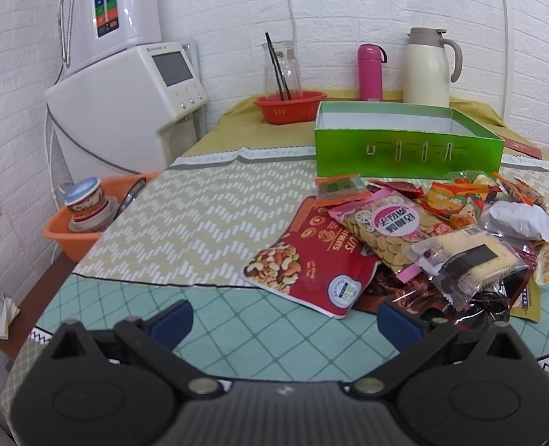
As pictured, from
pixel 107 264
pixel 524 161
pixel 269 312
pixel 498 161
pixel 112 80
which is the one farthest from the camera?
pixel 112 80

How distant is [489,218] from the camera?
235 millimetres

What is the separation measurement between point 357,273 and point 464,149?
0.256m

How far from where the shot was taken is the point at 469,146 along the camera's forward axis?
30.8 cm

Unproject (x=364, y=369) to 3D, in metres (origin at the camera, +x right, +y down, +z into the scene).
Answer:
(0.056, 0.092, 0.156)

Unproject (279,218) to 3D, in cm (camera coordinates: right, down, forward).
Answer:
(0.5, -0.5, 31.2)

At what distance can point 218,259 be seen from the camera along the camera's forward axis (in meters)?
0.266

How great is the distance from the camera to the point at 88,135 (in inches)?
25.82

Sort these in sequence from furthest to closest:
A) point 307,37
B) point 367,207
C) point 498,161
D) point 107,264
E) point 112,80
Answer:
point 307,37
point 112,80
point 498,161
point 107,264
point 367,207

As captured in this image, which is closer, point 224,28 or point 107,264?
point 107,264

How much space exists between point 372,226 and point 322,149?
0.545 feet

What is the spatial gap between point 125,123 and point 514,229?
0.798 m

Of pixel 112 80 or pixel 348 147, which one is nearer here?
pixel 348 147

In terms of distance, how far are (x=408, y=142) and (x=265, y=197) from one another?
0.656 ft

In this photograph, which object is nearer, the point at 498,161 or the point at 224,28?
the point at 498,161

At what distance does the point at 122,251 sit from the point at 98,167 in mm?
574

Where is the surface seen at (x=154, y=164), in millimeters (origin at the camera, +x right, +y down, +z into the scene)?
(-317, -157, 691)

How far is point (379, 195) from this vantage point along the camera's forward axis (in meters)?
0.270

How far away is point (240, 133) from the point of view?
634mm

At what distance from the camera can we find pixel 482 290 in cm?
15.6

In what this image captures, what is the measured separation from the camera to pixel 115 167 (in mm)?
707

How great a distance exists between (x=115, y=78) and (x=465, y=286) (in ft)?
2.556

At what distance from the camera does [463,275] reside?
0.517 feet
